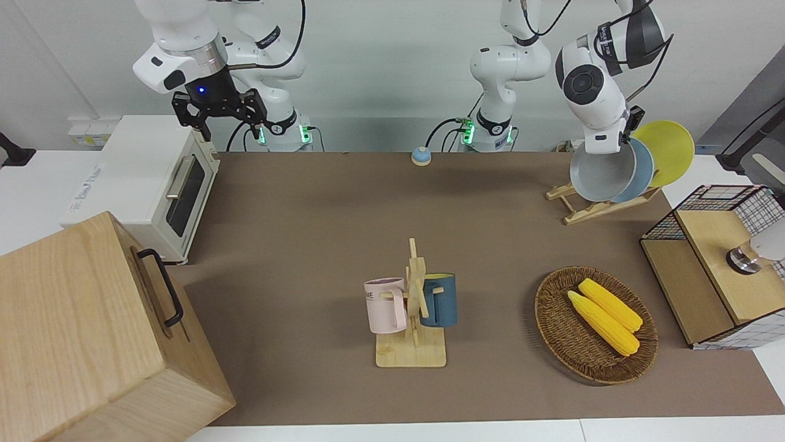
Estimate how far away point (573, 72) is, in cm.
70.5
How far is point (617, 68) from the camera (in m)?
0.72
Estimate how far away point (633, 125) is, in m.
0.89
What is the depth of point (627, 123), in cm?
81.9
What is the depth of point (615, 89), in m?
0.71
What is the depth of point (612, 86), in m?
0.69
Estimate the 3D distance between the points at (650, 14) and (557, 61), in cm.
16.6
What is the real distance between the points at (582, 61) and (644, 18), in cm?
11.3
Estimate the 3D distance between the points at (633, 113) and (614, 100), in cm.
20.4
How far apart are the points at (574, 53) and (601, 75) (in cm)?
9.0
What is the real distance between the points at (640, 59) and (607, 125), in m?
0.13
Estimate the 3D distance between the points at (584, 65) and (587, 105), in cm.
7.1
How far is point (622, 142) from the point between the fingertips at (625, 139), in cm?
1.8
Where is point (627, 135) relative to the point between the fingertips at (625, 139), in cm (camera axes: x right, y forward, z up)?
-2.1, -4.1, 0.0
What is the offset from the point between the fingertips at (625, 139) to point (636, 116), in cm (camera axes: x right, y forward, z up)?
-2.7, -8.7, 3.2
